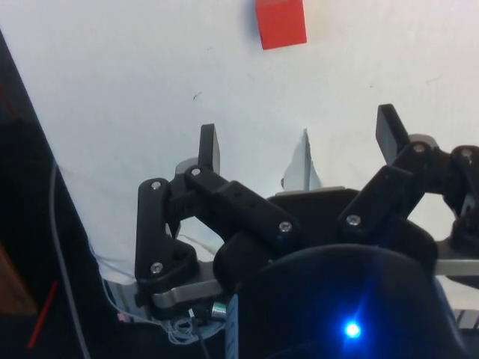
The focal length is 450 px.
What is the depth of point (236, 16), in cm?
53.0
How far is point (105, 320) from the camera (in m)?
1.029
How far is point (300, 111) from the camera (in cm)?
61.0
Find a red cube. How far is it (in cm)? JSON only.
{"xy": [281, 26], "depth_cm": 48.3}
